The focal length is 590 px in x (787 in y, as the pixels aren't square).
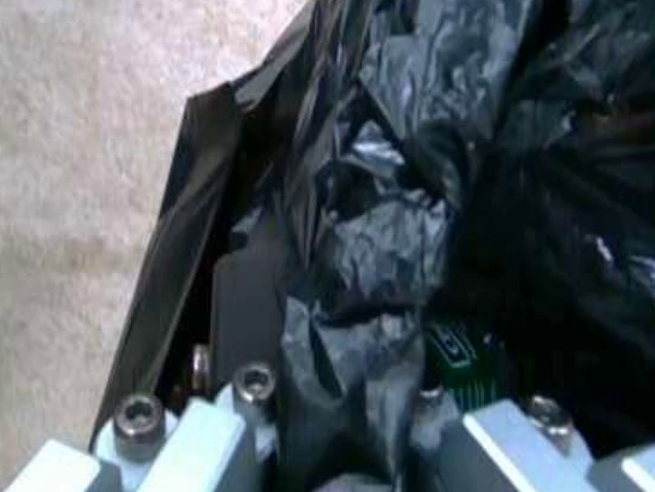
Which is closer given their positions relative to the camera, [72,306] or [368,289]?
[368,289]

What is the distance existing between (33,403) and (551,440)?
1.211 ft

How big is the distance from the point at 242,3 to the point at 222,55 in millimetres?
77

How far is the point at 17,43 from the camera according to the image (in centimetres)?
49.4

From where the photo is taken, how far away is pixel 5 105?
0.462 m

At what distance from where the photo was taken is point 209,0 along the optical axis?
62.7 cm

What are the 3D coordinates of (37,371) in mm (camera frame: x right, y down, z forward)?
(-202, 65, 385)

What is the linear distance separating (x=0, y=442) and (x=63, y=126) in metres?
0.213

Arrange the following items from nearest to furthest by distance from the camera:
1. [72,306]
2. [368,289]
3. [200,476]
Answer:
[200,476] → [368,289] → [72,306]

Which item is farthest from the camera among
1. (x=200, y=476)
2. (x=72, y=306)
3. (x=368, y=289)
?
(x=72, y=306)

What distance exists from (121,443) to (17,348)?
353mm

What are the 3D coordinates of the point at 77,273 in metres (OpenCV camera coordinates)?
(-0.191, 0.016, 0.427)

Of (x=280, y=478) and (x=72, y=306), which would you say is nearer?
(x=280, y=478)

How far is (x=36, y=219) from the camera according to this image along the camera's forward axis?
43.2cm

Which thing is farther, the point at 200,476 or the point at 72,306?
the point at 72,306

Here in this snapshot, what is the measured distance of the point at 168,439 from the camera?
3.25 inches

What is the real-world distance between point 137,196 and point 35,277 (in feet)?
0.332

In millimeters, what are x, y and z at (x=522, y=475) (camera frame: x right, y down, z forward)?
(25, 23, 81)

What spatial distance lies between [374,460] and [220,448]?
25 millimetres

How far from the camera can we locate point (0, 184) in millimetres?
430

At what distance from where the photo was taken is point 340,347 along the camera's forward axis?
96 millimetres

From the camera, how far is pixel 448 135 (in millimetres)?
102

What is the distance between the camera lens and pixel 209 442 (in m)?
0.083
